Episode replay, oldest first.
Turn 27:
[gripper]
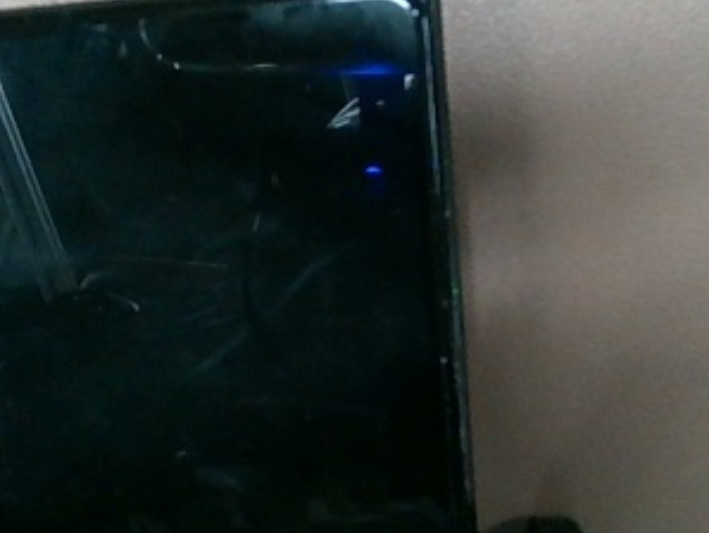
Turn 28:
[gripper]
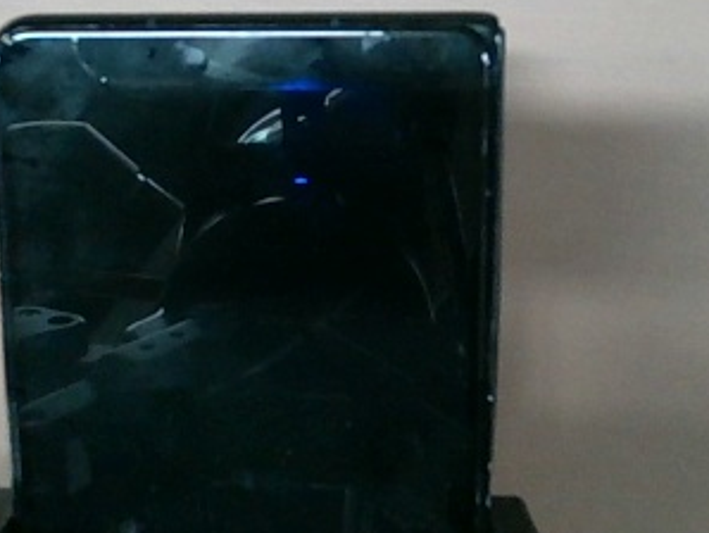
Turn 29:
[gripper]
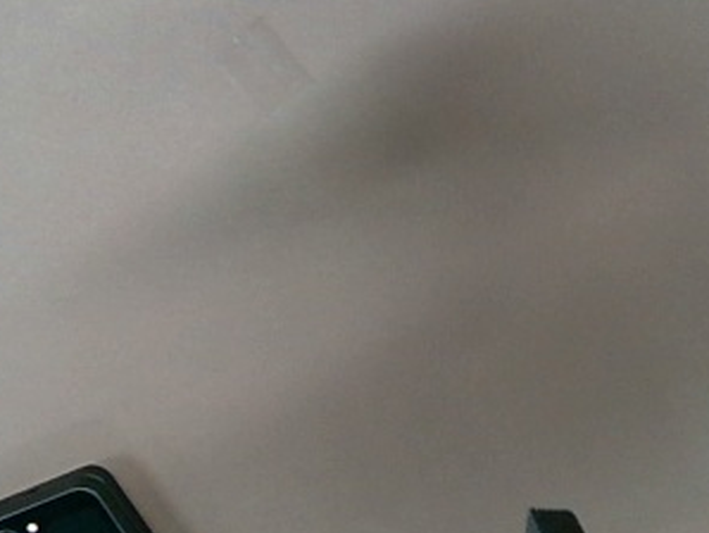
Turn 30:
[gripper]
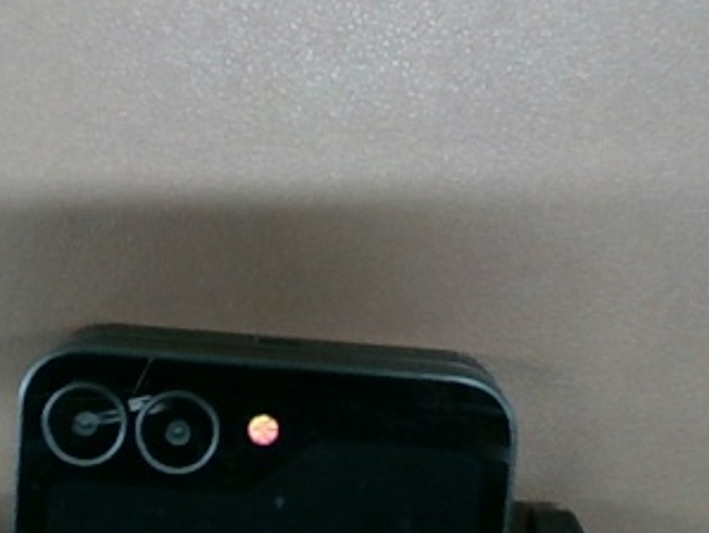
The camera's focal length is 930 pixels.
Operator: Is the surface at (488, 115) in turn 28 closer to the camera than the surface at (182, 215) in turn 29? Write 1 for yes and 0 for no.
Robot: 1
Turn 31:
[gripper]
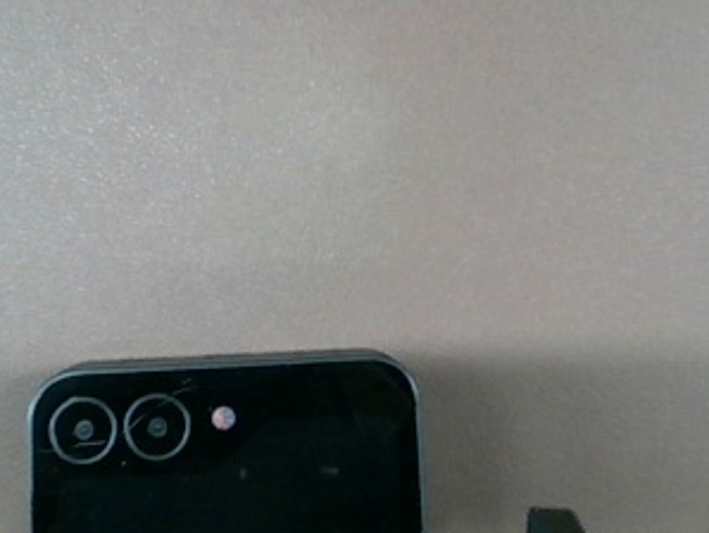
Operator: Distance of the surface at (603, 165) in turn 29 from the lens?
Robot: 32.9 cm
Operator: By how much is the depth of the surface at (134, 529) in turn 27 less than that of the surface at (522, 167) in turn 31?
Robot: 6.4 cm
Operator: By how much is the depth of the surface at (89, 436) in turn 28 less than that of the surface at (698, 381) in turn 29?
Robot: 23.5 cm
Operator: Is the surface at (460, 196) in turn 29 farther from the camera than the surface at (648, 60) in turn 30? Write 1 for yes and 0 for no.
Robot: 1
